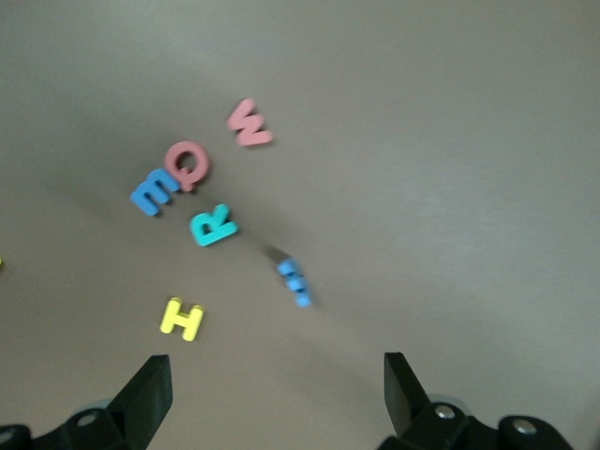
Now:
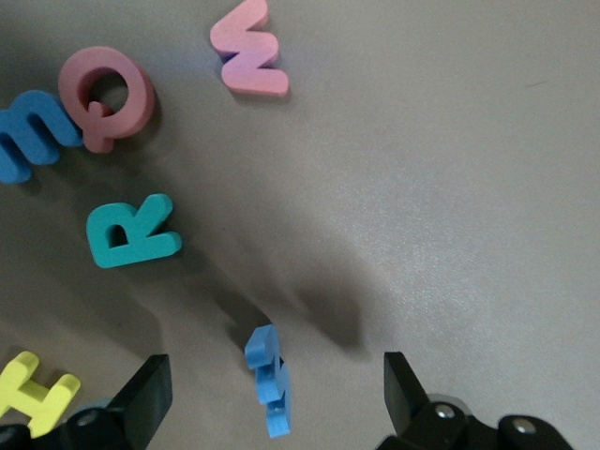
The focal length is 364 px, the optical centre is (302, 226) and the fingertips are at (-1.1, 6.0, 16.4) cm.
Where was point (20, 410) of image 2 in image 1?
[179, 324]
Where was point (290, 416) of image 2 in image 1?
[310, 298]
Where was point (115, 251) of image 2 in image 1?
[207, 236]
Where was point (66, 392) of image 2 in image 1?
[199, 312]
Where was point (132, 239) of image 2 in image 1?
[213, 229]
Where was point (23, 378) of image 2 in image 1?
[178, 308]
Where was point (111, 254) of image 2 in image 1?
[205, 238]
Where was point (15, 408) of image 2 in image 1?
[176, 324]
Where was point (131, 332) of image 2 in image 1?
[222, 276]
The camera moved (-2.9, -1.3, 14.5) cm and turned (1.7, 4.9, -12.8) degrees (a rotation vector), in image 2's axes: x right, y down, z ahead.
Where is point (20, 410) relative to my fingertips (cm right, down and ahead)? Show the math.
Same point in image 1: (179, 324)
Lens distortion: small
Without the rotation = (179, 324) rotated by (-1.7, -4.9, 12.8) degrees = (121, 305)
Parallax in y = 305 - 410 = -105 px
Pixels from centre = 305 - 226 = 79 px
Depth = (focal length * move down - pixels from centre * move ahead) / parallax = (364 * (-1.3) - 79 * 14.5) / (-105) = (-473.2 - 1145.5) / (-105) = -1618.7 / (-105) = 15.4 cm
Right of the camera = (x - centre x) * depth / focal length = (20 - 302) * 15.4 / 364 = -11.9 cm
Down from the camera = (y - centre y) * depth / focal length = (410 - 226) * 15.4 / 364 = 7.8 cm
Offset = (right, down, depth) - fingertips = (-11.9, 7.8, 15.4) - (-1.1, 6.0, 16.4) = (-10.8, 1.8, -1.0) cm
Would closing now pinch that exact spot? no
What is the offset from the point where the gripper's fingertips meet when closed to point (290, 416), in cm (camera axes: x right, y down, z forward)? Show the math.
Same point in image 1: (310, 298)
Lens distortion: small
Without the rotation = (310, 298) rotated by (-1.7, -4.9, 12.8) degrees = (261, 306)
Parallax in y = 306 - 416 = -110 px
Pixels from centre = 306 - 226 = 80 px
Depth = (focal length * move down - pixels from centre * move ahead) / parallax = (364 * (-1.3) - 80 * 14.5) / (-110) = (-473.2 - 1160) / (-110) = -1633.2 / (-110) = 14.8 cm
Right of the camera = (x - centre x) * depth / focal length = (290 - 302) * 14.8 / 364 = -0.5 cm
Down from the camera = (y - centre y) * depth / focal length = (416 - 226) * 14.8 / 364 = 7.7 cm
Offset = (right, down, depth) - fingertips = (-0.5, 7.7, 14.8) - (-1.1, 6.0, 16.4) = (0.6, 1.7, -1.6) cm
Would closing now pinch that exact spot? maybe
